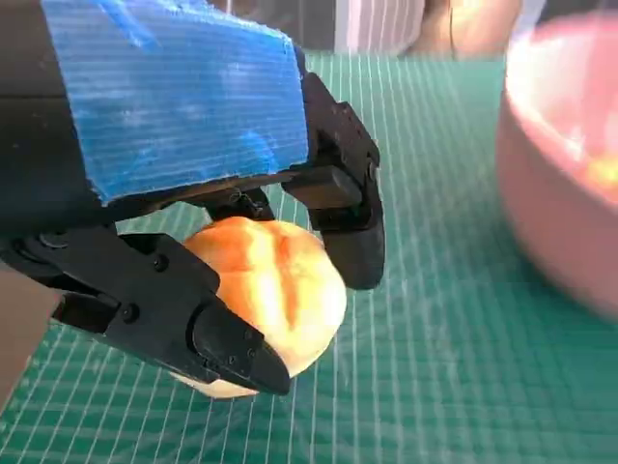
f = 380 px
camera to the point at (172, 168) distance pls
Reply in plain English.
The point at (172, 168) lies at roughly 6.0 centimetres from the camera.
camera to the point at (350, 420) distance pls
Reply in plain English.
The point at (350, 420) lies at roughly 16.9 centimetres from the camera.
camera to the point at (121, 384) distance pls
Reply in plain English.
The point at (121, 384) lies at roughly 17.8 centimetres from the camera.
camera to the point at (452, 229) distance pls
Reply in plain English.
The point at (452, 229) lies at roughly 24.1 centimetres from the camera.
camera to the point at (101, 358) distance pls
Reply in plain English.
The point at (101, 358) lies at roughly 18.7 centimetres from the camera.
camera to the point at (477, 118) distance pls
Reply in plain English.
The point at (477, 118) lies at roughly 32.0 centimetres from the camera.
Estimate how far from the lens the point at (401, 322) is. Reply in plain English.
The point at (401, 322) has a depth from the camera of 20.0 centimetres.
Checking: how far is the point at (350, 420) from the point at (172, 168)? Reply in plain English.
distance from the point at (350, 420) to the point at (172, 168) is roughly 14.9 centimetres
